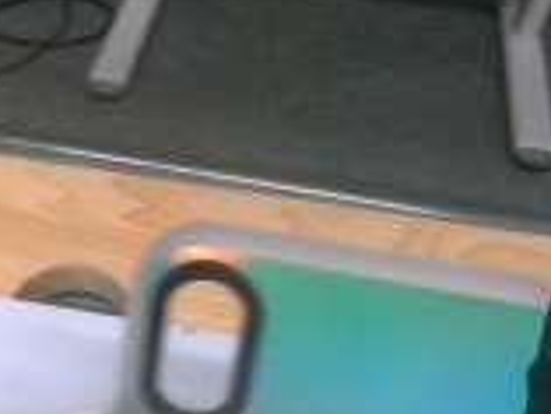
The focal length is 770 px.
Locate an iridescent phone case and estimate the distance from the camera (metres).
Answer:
(338, 377), 0.131 metres

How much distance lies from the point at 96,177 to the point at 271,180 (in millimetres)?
960

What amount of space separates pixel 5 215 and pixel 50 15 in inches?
52.43

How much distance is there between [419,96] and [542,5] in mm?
290

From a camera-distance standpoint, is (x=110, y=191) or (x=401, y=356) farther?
(x=110, y=191)

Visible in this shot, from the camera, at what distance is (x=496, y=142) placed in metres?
1.469

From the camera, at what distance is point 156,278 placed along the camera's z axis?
0.127 m

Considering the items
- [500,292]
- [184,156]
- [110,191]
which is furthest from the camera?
[184,156]

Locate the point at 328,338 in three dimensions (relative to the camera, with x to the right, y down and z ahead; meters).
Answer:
(0.008, 0.022, 0.129)

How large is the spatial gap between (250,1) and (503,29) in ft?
1.665

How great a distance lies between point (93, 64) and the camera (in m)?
1.457

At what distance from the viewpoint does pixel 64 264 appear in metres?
0.313

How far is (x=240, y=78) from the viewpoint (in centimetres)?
149.2

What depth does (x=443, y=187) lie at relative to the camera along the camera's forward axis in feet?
4.471

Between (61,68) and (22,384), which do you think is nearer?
(22,384)

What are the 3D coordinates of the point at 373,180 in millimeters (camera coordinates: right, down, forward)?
(157, -41, 1351)

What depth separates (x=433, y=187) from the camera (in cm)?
135.9

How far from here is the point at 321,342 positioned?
12.9 centimetres
